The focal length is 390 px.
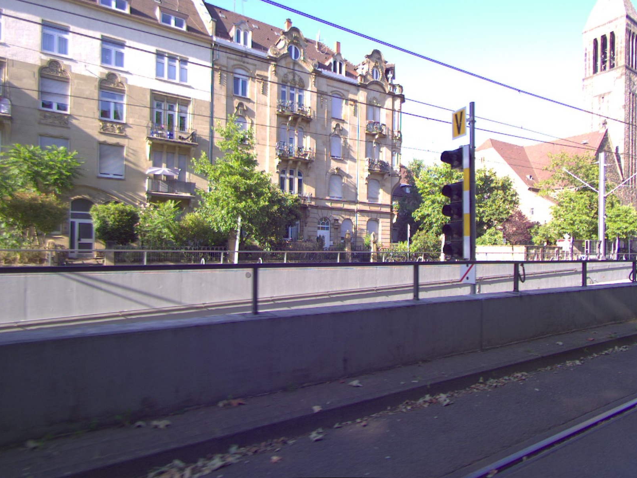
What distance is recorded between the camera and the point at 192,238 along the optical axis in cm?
2446

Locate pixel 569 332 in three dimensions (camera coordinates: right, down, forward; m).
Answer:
(3.98, 1.43, 5.99)

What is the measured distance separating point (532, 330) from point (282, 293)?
7.89 meters

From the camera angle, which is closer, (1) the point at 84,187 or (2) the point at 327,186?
(1) the point at 84,187

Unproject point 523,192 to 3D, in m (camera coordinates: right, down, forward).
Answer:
(33.42, -7.18, 62.08)

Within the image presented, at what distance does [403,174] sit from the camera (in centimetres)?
6046

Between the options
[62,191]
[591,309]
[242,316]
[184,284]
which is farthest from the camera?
[62,191]

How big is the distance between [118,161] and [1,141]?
6.05 metres

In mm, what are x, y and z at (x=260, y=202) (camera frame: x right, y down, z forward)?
(-2983, -1851, 20660)

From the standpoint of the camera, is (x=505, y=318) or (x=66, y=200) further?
(x=66, y=200)

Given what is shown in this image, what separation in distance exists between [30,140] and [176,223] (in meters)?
10.2

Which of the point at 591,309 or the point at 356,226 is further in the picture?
the point at 356,226

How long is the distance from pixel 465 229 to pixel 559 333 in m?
2.43

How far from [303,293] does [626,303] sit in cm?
838

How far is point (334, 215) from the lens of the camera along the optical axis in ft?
117

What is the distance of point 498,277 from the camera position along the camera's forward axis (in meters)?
17.8

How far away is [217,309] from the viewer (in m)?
11.2

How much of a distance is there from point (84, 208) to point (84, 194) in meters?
0.86

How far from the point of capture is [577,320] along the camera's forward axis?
6242mm

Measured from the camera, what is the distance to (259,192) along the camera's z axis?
22.1 meters

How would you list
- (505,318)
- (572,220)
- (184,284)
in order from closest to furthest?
(505,318)
(184,284)
(572,220)

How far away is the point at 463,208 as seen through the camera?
5.31 meters

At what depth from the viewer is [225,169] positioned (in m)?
20.9
